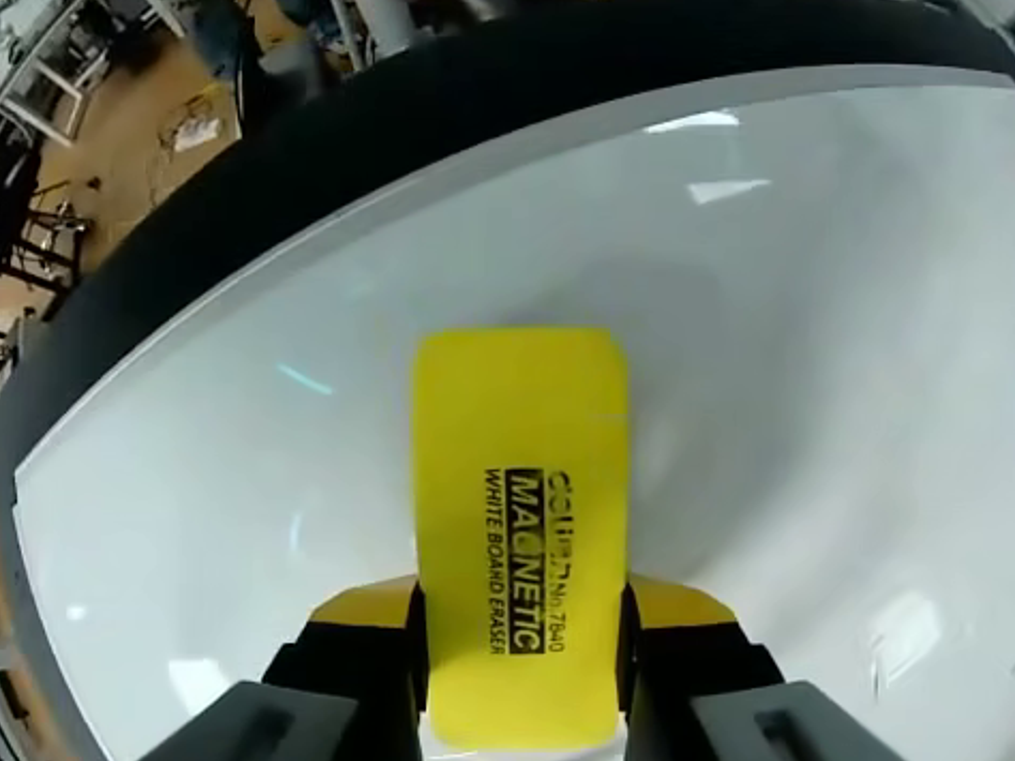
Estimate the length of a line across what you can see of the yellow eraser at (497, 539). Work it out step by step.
Actual size ≈ 4.4 cm
Edge pixels: (418, 539), (626, 539)
Apparent size = 626 - 418 = 208 px
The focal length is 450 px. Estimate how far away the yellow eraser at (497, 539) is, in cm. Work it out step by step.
Distance = focal length · actual size / apparent size = 450 · 4.4 / 208 = 9.5 cm
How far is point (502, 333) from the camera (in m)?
0.094
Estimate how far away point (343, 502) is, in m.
0.131
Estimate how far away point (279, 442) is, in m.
0.136
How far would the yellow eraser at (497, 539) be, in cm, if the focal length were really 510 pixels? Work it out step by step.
Distance = focal length · actual size / apparent size = 510 · 4.4 / 208 = 10.8 cm
